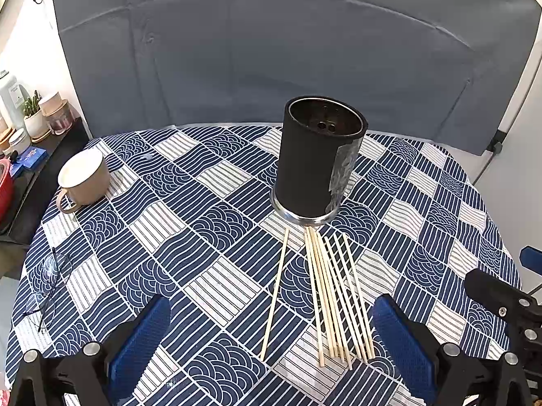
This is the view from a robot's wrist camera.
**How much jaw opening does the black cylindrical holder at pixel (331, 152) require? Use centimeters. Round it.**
10

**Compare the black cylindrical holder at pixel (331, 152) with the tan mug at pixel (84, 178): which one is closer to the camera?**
black cylindrical holder

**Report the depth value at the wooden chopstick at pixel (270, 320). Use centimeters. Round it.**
29

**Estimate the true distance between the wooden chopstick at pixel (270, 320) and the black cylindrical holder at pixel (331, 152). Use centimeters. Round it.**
21

